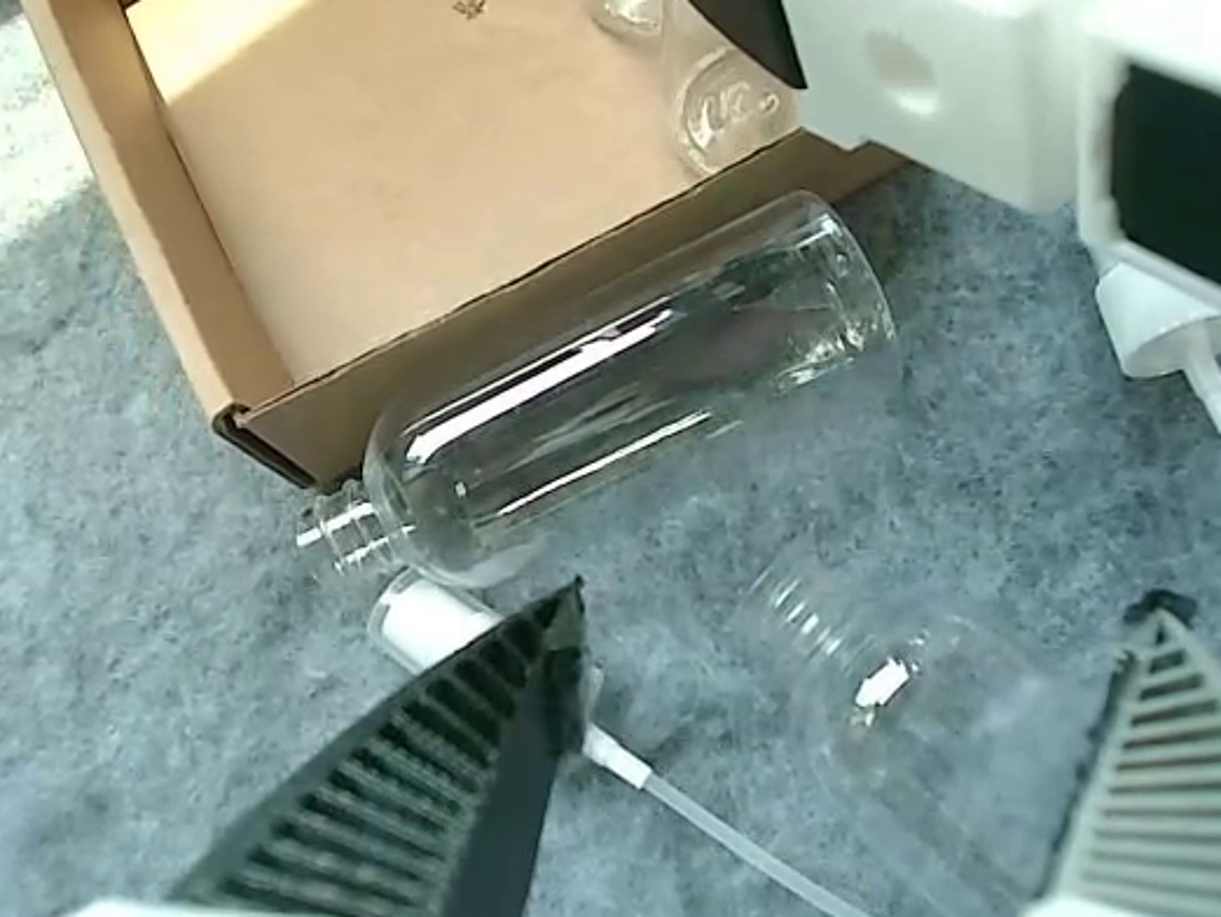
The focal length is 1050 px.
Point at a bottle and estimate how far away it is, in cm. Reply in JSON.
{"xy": [766, 305], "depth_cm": 18.9}
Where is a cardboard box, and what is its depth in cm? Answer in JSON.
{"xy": [375, 153], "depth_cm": 24.0}
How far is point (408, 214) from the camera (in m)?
0.23
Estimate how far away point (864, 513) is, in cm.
20.2
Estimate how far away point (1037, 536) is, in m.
0.20
